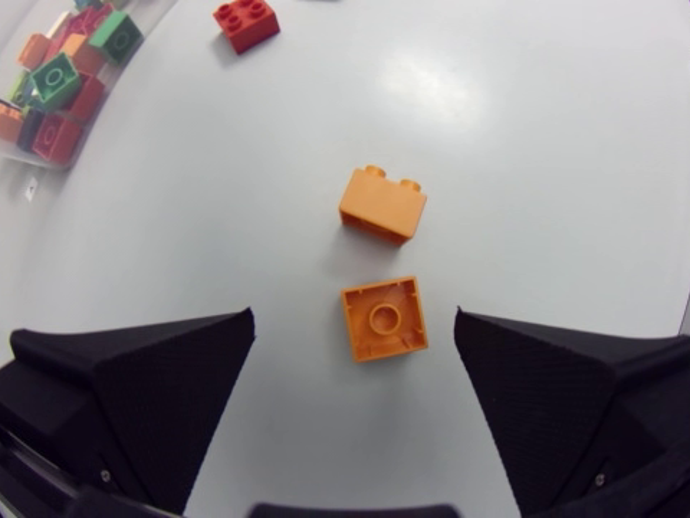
Distance from the red brick at [246, 22] to the table at [554, 144]? Answer in a sentence. From the table at [554, 144] to the red brick at [246, 22] it is 7.7 inches.
How wide is the bigger orange brick at [383, 203], so I know how far to open the claw? Answer in a sentence. From the image, the width of the bigger orange brick at [383, 203] is estimated at 0.8 inches.
Estimate the physical length of the bigger orange brick at [383, 203] from the picture. Answer in a sentence. The object referred to as the bigger orange brick at [383, 203] is roughly 1.2 inches long.
